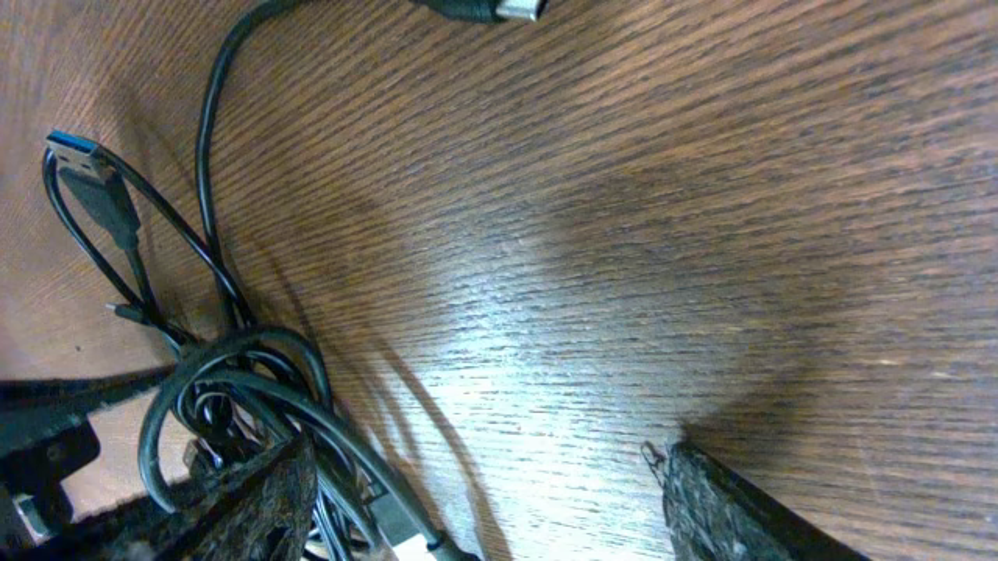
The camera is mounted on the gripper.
- In this wrist-cam shot, should you move up or down to point straight at the small plug at (91, 178)?
- Up.
- State whether the small plug at (91, 178) appears left or right of the gripper.
- Left.
- Along the approach axis, how far is the small plug at (91, 178) ahead of the jaws?
- 9.8 centimetres.
